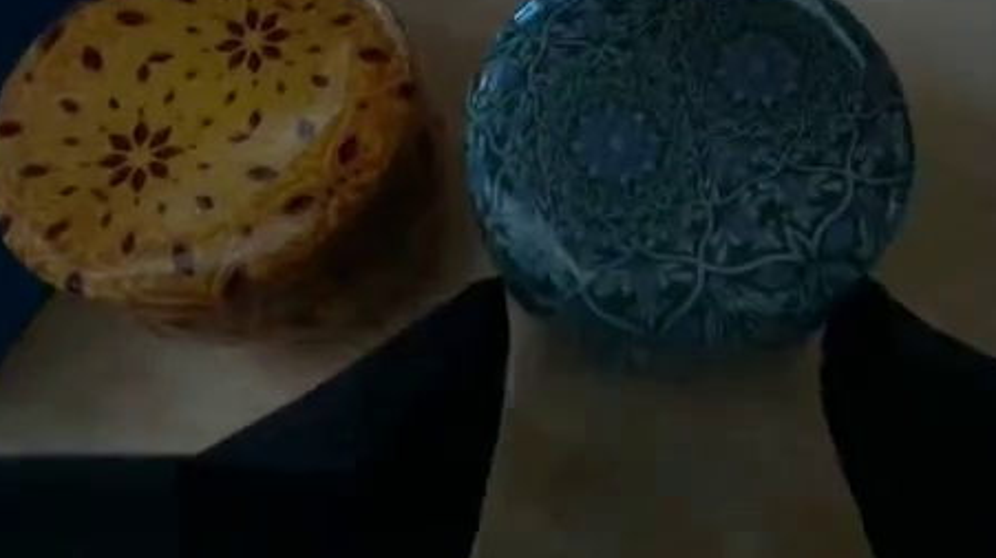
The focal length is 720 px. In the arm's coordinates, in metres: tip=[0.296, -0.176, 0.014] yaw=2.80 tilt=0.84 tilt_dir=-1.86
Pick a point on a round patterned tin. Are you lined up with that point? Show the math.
Round patterned tin: pixel (690, 142)
Where the gripper would land if lowered straight down: (660, 312)
Gap right in the image ~ 0.004 m
Gap up in the image ~ 0.018 m
Image right, in the arm's axes = (cos(yaw), sin(yaw)) = (cos(2.80), sin(2.80)) = (-0.942, 0.335)
Image up, in the arm's axes = (-sin(yaw), cos(yaw)) = (-0.335, -0.942)
Move = gap right * image right + gap up * image up = 0.004 * (-0.942, 0.335) + 0.018 * (-0.335, -0.942) = (-0.010, -0.016) m
New position = tip + move = (0.296, -0.176) + (-0.010, -0.016) = (0.286, -0.192) m
Distance to move = sqrt((-0.010)**2 + (-0.016)**2) = 0.019 m
Lined up (within 0.02 m)? 0.019 < 0.02, so yes
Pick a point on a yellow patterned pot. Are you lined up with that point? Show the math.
Yellow patterned pot: pixel (204, 129)
Where the gripper would land if lowered straight down: (660, 312)
Gap right in the image ~ -0.065 m
Gap up in the image ~ 0.021 m
Image right, in the arm's axes = (cos(yaw), sin(yaw)) = (cos(2.80), sin(2.80)) = (-0.942, 0.335)
Image up, in the arm's axes = (-sin(yaw), cos(yaw)) = (-0.335, -0.942)
Move = gap right * image right + gap up * image up = -0.065 * (-0.942, 0.335) + 0.021 * (-0.335, -0.942) = (0.054, -0.042) m
New position = tip + move = (0.296, -0.176) + (0.054, -0.042) = (0.350, -0.218) m
Distance to move = sqrt(0.054**2 + (-0.042)**2) = 0.068 m
Lined up (within 0.02 m)? 0.068 >= 0.02, so no
